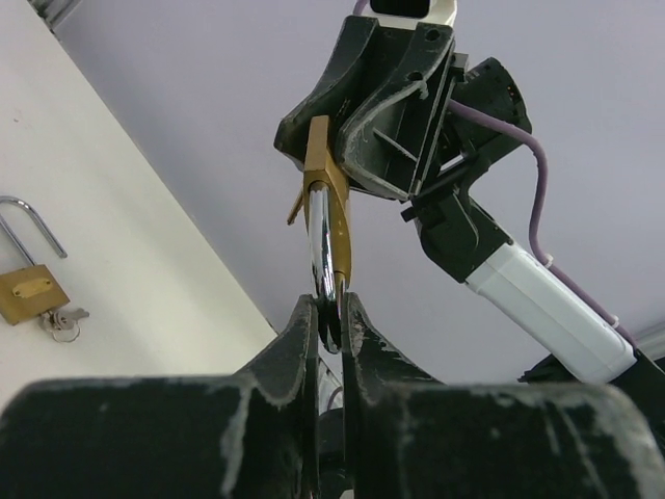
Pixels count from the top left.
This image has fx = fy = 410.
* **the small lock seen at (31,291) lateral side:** left
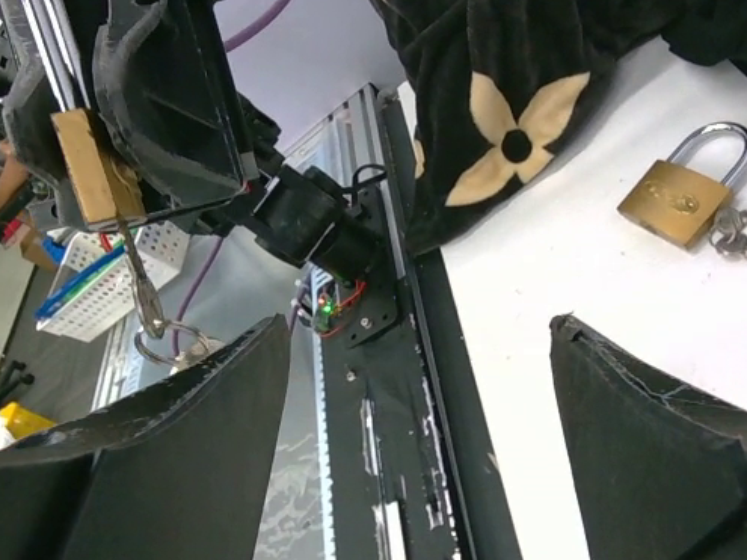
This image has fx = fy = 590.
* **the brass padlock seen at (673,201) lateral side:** right
